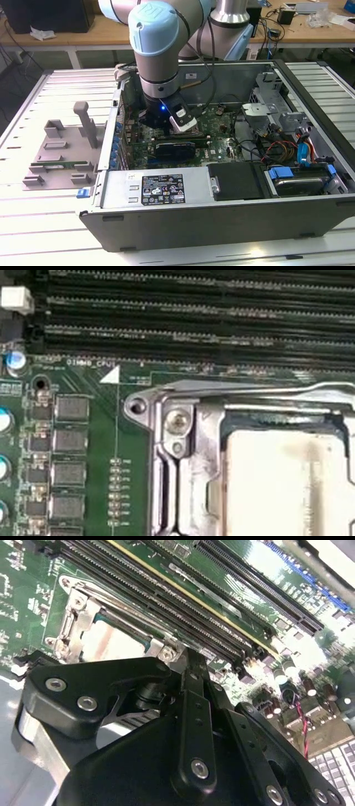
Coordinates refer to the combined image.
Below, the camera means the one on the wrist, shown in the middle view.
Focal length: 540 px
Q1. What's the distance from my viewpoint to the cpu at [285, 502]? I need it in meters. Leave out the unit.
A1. 0.179

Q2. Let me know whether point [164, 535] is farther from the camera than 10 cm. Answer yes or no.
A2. Yes.

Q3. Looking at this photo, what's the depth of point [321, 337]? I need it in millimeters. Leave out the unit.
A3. 197

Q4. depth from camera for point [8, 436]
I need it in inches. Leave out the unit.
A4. 6.8

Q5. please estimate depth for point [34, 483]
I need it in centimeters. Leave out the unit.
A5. 17.2

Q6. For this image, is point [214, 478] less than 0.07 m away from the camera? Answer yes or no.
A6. No.

